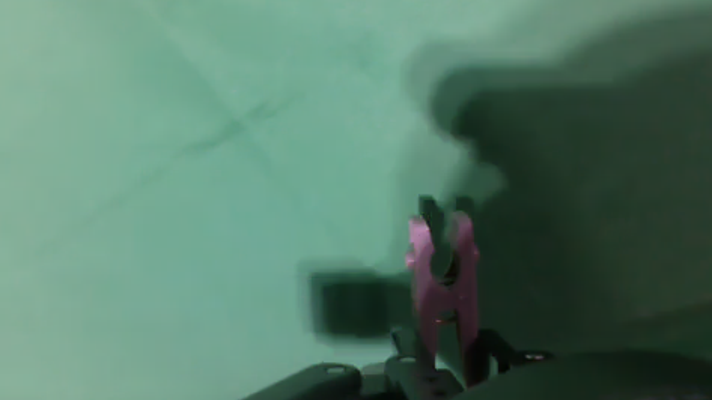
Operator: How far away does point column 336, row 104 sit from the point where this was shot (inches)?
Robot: about 9.7 in
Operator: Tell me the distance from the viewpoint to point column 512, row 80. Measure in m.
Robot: about 0.247 m
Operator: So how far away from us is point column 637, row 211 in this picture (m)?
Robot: about 0.258 m
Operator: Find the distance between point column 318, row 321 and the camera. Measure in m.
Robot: about 0.263 m
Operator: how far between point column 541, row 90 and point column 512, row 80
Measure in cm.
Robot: about 1.1 cm
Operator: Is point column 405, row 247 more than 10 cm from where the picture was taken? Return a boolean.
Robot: true
